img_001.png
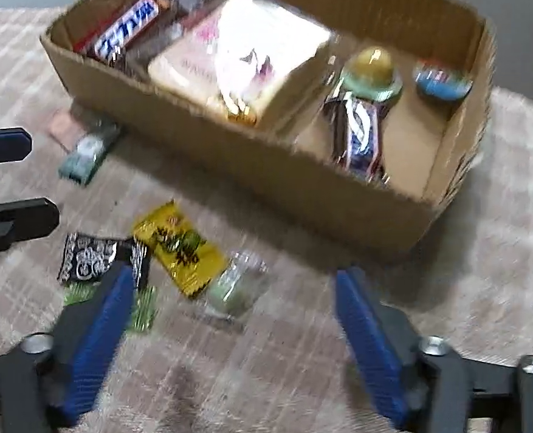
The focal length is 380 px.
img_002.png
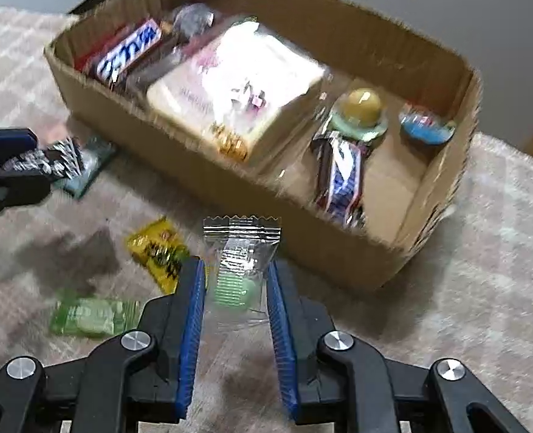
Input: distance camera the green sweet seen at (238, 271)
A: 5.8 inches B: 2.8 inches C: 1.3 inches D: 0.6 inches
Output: A
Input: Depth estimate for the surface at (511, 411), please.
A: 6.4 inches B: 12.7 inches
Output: A
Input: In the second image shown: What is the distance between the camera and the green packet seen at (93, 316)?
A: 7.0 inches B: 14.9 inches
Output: A
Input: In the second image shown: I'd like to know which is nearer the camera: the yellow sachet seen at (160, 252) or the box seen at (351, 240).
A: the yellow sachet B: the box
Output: B
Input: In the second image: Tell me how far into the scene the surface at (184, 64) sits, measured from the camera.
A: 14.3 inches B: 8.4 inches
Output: B
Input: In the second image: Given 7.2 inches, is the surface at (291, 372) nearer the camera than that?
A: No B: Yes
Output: B
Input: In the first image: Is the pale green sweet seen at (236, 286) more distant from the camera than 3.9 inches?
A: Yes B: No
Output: A
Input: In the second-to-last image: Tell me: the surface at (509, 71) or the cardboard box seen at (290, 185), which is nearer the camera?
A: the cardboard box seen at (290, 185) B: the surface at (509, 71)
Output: A
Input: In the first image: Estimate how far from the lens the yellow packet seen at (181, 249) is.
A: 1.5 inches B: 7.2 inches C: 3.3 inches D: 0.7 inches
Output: B
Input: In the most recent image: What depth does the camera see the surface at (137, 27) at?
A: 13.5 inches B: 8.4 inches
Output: B
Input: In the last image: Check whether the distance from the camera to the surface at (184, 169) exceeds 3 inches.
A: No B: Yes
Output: B
